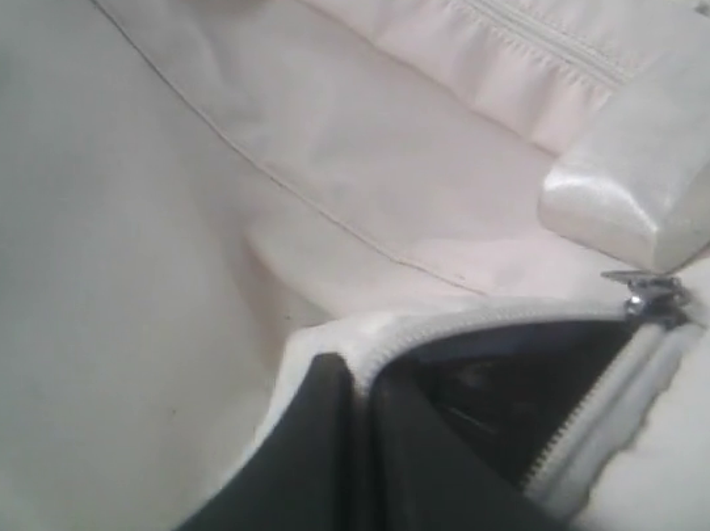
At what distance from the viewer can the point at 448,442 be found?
8.6 centimetres

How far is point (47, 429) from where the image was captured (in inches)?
9.91

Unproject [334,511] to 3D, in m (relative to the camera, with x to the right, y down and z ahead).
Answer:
(-0.002, 0.027, 0.073)

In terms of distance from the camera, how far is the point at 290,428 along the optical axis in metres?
0.09

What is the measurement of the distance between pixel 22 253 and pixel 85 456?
0.09m

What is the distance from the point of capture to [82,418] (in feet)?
0.84

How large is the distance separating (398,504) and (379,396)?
27mm

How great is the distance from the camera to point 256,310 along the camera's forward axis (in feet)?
0.94

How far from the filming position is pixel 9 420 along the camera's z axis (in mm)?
249

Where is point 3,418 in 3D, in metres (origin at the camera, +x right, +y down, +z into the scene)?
(-0.133, 0.058, 0.249)

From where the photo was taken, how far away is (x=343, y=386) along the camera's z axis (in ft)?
0.34

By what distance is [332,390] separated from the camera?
101 millimetres

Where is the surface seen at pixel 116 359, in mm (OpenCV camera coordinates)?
(-97, 38, 265)

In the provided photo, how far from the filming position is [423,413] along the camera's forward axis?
94 millimetres

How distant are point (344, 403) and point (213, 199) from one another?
0.21m

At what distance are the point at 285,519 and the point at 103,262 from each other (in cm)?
23.0
